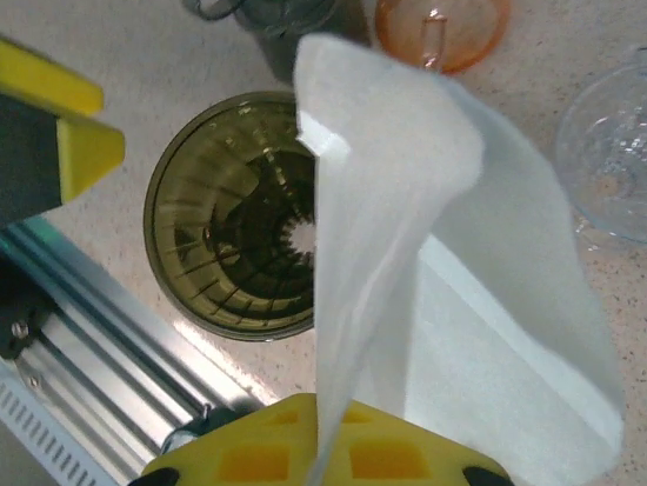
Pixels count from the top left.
For the point at 41,323 and the point at 278,211, which is farther from the camera? The point at 41,323 is the more distant one.
Estimate how far the point at 161,414 lies from the point at 41,323 in the physical scene. Looks like 0.150 metres.
camera to the point at 174,132 distance pls 0.424 metres.
Could you estimate how far the point at 259,401 is from the camera? 0.369 metres, roughly.
depth from camera for the point at 26,461 0.417 metres, roughly.
Let me check the distance from the point at 174,132 to the point at 278,211. It comes to 0.218 metres.
